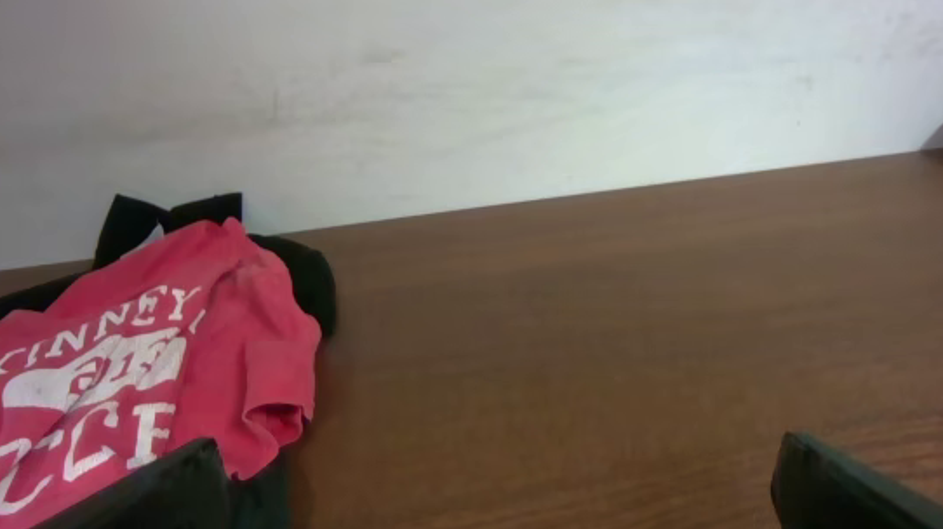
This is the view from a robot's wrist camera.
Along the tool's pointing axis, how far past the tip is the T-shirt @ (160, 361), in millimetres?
225 millimetres from the fingertips.
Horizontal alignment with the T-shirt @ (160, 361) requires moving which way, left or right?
Left, I think.
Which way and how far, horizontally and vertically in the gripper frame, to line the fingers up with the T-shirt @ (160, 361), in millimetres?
Go 220 millimetres to the left and 142 millimetres down.
